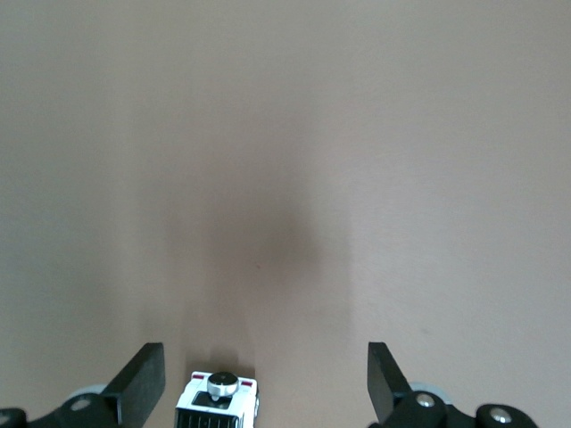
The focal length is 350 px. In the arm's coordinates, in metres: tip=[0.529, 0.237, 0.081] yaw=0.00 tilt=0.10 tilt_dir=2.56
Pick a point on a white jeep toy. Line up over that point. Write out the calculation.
White jeep toy: at (217, 400)
Spot straight below the gripper: (285, 297)
Error right in the picture ≈ -0.043 m
Error up in the picture ≈ -0.060 m
Picture right, in the arm's axes = (cos(yaw), sin(yaw)) = (cos(0.00), sin(0.00)) = (1.000, 0.000)
Picture up, in the arm's axes = (-sin(yaw), cos(yaw)) = (0.000, 1.000)
Move = error right * picture right + error up * picture up = -0.043 * (1.000, 0.000) + (-0.060) * (0.000, 1.000) = (-0.043, -0.060) m
Target = tip + move = (0.529, 0.237) + (-0.043, -0.060) = (0.486, 0.177) m
Length of the move = sqrt((-0.043)^2 + (-0.060)^2) = 0.074 m
Already lined up (within 0.02 m)? 0.074 >= 0.02, so no
